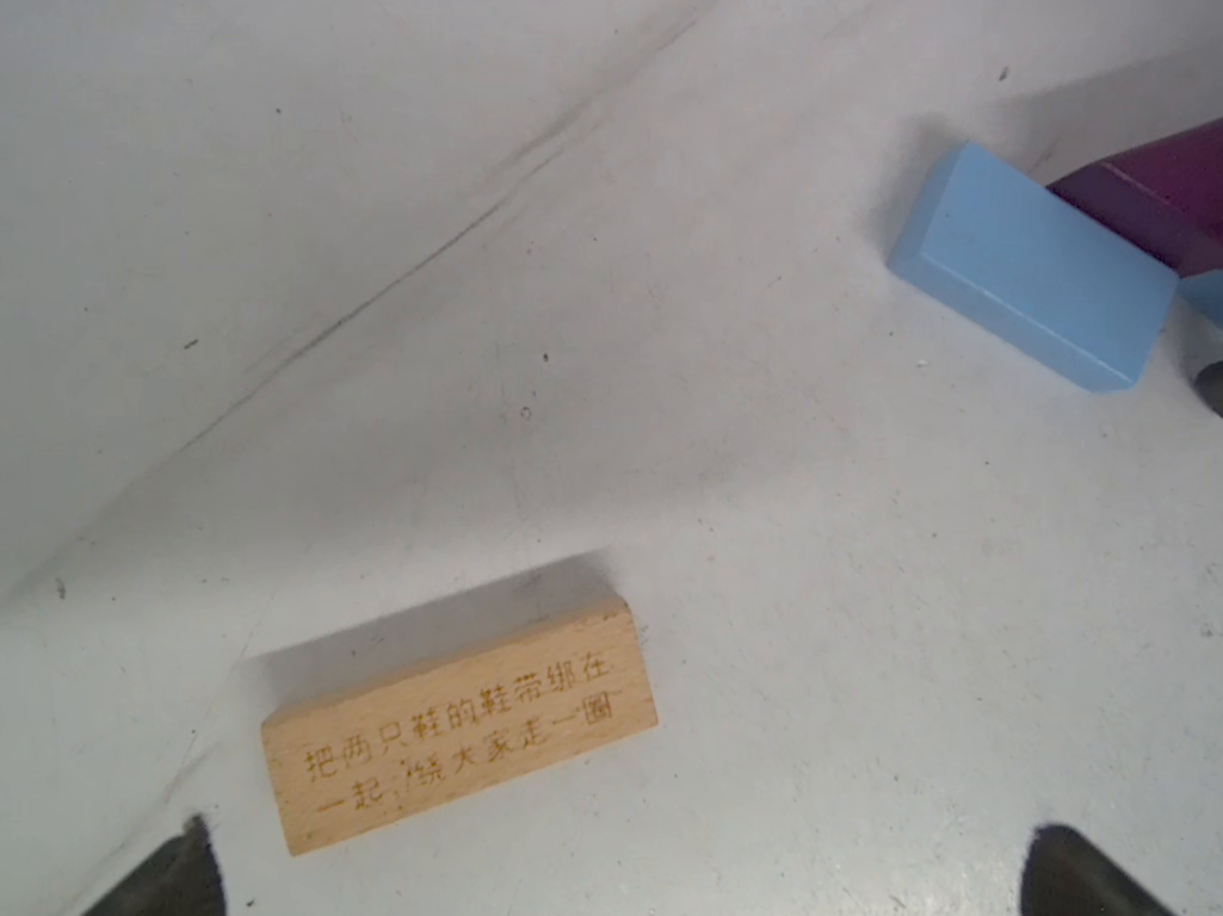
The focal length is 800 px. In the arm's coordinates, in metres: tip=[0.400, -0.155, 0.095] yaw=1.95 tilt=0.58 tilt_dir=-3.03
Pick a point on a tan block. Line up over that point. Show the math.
Tan block: pixel (462, 729)
Spot straight below the gripper: (531, 706)
Gap right in the image ≈ -0.013 m
Gap up in the image ≈ -0.003 m
Image right, in the arm's axes = (cos(yaw), sin(yaw)) = (cos(1.95), sin(1.95)) = (-0.370, 0.929)
Image up, in the arm's axes = (-sin(yaw), cos(yaw)) = (-0.929, -0.370)
Move = gap right × image right + gap up × image up = -0.013 × (-0.370, 0.929) + (-0.003) × (-0.929, -0.370) = (0.008, -0.011) m
Goal = tip + move = (0.400, -0.155) + (0.008, -0.011) = (0.408, -0.166) m
Distance to move = √(0.008² + (-0.011)²) = 0.014 m
Lined up before the move (within 0.02 m)? 0.014 < 0.02, so yes
